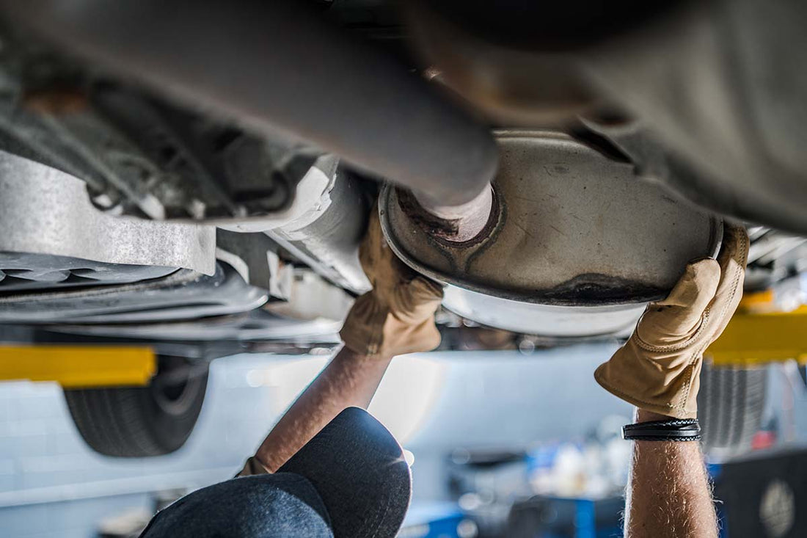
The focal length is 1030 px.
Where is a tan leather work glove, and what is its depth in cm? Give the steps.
Location: (679, 335)
Edge pixels: (632, 402), (745, 234)
Span in the image = √((745 − 632)² + (402 − 234)²) = 202 px
Actual span ≈ 19.2 cm
Distance = focal length × actual span / span in the image = 1030 × 19.2 / 202 = 97.9 cm
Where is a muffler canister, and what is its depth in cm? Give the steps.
Location: (560, 230)
Edge pixels: (384, 227), (720, 230)
Span in the image = √((720 − 384)² + (230 − 227)²) = 336 px
Actual span ≈ 30.8 cm
Distance = focal length × actual span / span in the image = 1030 × 30.8 / 336 = 94.4 cm
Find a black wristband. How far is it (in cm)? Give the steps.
Location: (663, 431)
Edge pixels: (622, 432), (700, 429)
Span in the image = √((700 − 622)² + (432 − 429)²) = 78 px
Actual span ≈ 7.8 cm
Distance = focal length × actual span / span in the image = 1030 × 7.8 / 78 = 103.0 cm
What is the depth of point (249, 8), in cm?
61.2
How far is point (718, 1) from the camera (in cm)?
58.1
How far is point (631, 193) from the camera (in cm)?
94.2
